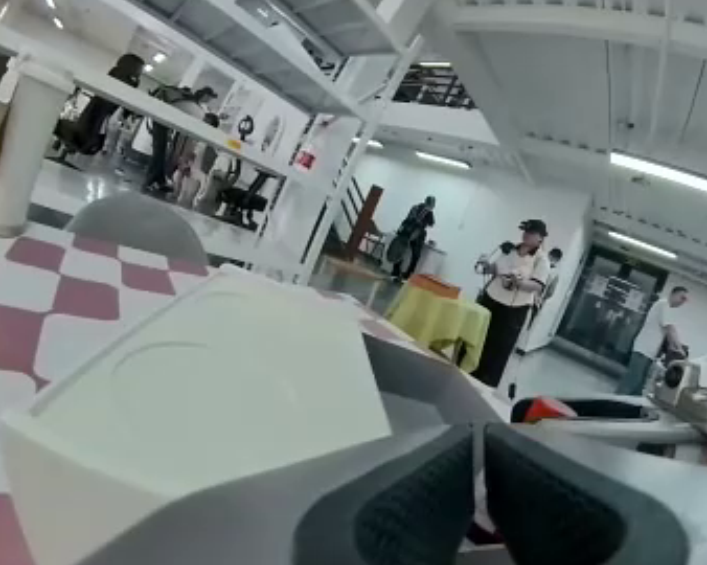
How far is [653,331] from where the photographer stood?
2.65 m

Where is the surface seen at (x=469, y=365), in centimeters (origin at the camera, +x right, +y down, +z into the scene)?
(74.3, 56.6, 197.5)

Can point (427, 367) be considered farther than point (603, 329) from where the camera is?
No

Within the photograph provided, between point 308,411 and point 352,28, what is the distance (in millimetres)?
1940

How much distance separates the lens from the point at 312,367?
0.20 m

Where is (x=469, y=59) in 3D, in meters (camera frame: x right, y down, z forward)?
(0.903, -2.052, 2.371)

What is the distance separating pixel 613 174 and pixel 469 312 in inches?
116.21

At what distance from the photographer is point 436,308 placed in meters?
1.78

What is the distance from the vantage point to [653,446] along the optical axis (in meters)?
0.11

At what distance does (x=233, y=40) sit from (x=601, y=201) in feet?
16.12

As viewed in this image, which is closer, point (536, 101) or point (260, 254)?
point (260, 254)

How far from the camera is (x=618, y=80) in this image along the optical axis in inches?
65.86

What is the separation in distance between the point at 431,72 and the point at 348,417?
596.5 cm

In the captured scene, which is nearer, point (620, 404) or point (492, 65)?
point (620, 404)

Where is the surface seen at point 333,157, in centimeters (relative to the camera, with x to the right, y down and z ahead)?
(-14.7, -74.5, 190.7)

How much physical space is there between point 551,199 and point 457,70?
2.47m

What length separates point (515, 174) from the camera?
13.957 feet

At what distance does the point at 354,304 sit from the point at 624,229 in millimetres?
5086

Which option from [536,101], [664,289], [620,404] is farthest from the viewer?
[664,289]

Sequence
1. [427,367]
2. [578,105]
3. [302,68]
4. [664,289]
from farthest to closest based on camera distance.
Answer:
1. [664,289]
2. [578,105]
3. [302,68]
4. [427,367]

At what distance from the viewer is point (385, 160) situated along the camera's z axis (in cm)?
591.8

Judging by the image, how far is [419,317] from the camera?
5.950 ft

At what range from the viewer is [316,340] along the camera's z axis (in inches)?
9.40
